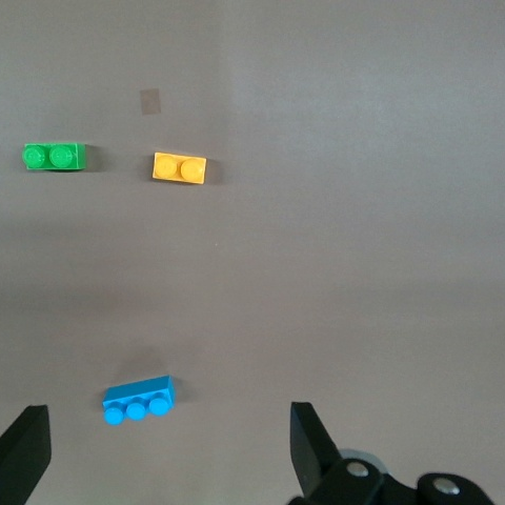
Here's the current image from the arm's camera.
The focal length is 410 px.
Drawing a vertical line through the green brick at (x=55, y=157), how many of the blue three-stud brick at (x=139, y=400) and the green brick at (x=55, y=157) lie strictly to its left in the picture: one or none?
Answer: none
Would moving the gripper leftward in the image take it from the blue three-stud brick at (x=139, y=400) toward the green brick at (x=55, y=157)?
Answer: yes
